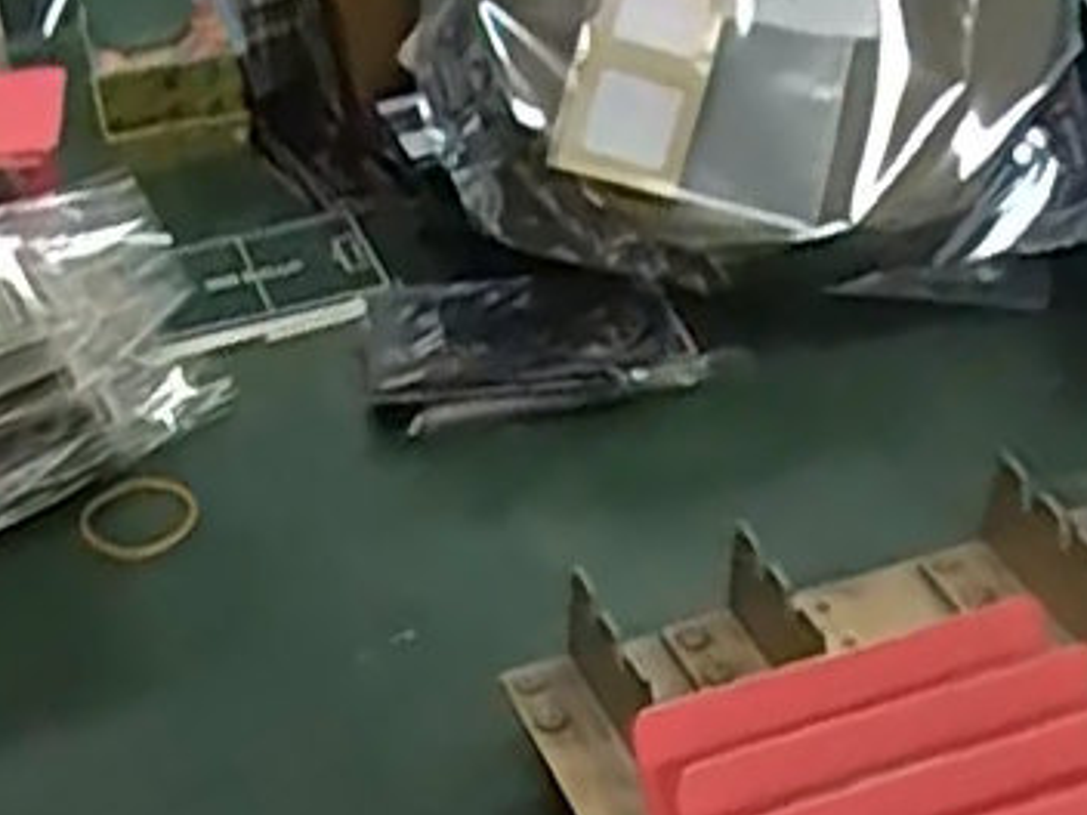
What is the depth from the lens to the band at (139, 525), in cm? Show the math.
Edges: (78, 520), (200, 520)
Real span across the view: about 3.5 cm
Apparent span = 200 - 78 = 122 px
Focal length: about 1850 px
Depth = focal length * real span / apparent span = 1850 * 3.5 / 122 = 53.1 cm
